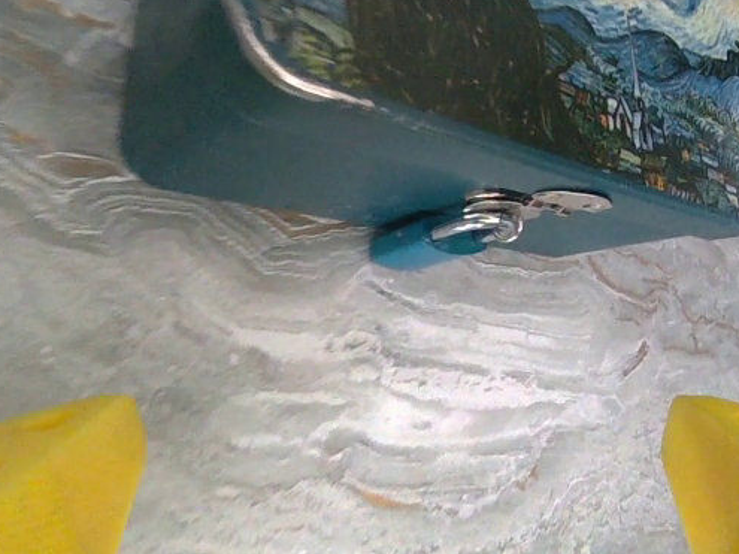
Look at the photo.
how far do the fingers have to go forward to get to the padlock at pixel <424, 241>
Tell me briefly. Roughly 72 millimetres.
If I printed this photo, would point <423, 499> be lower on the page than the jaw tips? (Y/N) Y.
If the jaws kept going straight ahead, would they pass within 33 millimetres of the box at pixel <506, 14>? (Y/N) N
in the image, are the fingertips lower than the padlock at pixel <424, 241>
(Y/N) Y.
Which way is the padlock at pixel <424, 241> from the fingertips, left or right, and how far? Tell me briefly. Just about 6 millimetres to the right.
